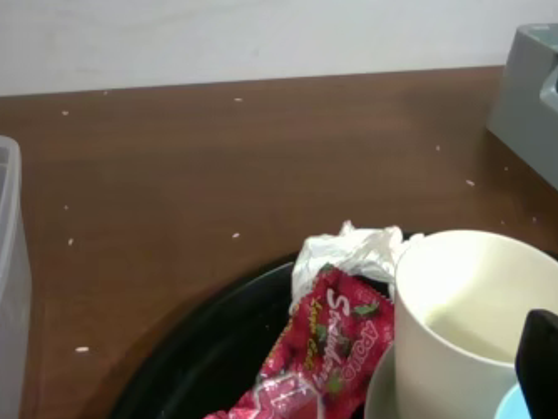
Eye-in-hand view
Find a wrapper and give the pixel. [308, 349]
